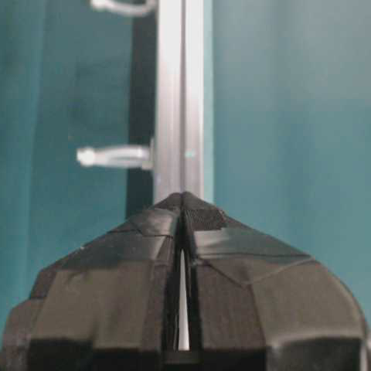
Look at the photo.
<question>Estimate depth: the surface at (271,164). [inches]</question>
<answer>Approx. 13.7 inches</answer>
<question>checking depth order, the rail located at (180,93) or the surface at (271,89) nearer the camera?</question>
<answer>The rail located at (180,93)</answer>
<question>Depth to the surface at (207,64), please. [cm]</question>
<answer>Approx. 35.6 centimetres</answer>
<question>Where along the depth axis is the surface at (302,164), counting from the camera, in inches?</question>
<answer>Approx. 13.7 inches</answer>
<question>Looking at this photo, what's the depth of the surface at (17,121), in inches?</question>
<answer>Approx. 13.8 inches</answer>
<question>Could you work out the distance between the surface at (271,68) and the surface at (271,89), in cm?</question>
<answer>Approx. 1.7 centimetres</answer>
